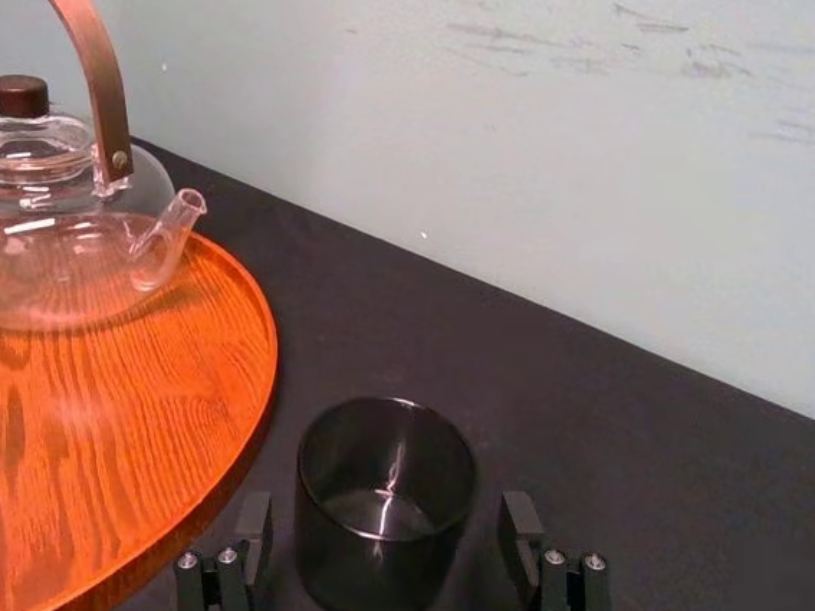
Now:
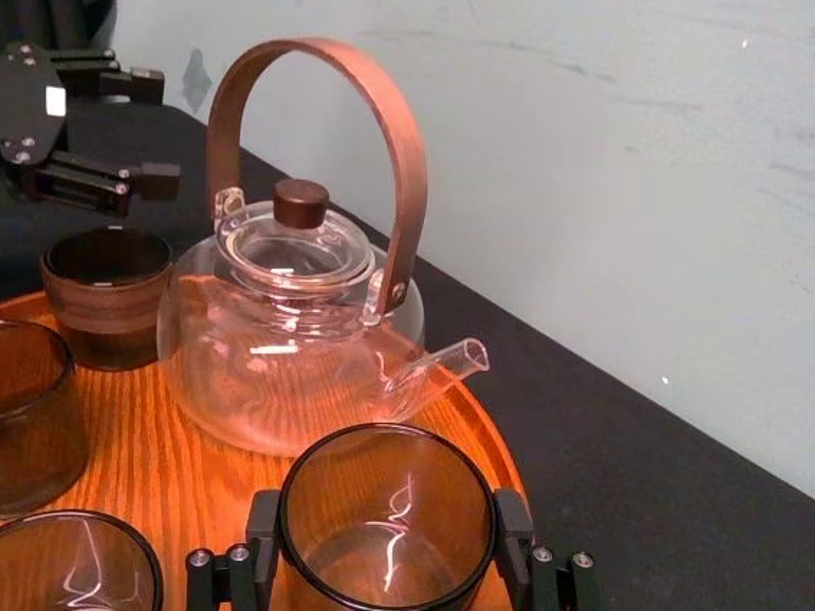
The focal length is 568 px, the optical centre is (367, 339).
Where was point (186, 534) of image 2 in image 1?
out of view
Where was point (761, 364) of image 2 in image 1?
[481, 200]
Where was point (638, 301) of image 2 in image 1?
[388, 168]
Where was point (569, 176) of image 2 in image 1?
[312, 65]
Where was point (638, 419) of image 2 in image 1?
[399, 267]
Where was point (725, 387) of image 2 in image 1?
[463, 228]
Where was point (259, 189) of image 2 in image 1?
hidden
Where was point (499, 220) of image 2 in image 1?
[269, 120]
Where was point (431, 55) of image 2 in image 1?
out of view
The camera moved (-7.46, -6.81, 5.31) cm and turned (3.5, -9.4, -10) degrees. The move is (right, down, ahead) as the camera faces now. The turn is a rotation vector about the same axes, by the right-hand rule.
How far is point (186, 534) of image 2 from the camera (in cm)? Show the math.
In image 1: out of view, so can't triangulate
Estimated depth ≈ 24.6 cm
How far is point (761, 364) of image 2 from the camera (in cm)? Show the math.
In image 1: (481, 200)
Lens distortion: small
Corrected for the turn = (481, 200) rotated by (-3.5, 9.4, 10) degrees = (600, 261)
Shift in x = 600 - 761 = -161 px
Pixels from centre = 600 - 367 = 233 px
Depth = (focal length × move right - pixels from centre × move ahead) / shift = (568 × (-7.46) - 233 × 5.31) / (-161) = (-4237.28 - 1237.23) / (-161) = -5474.51 / (-161) = 34.0 cm
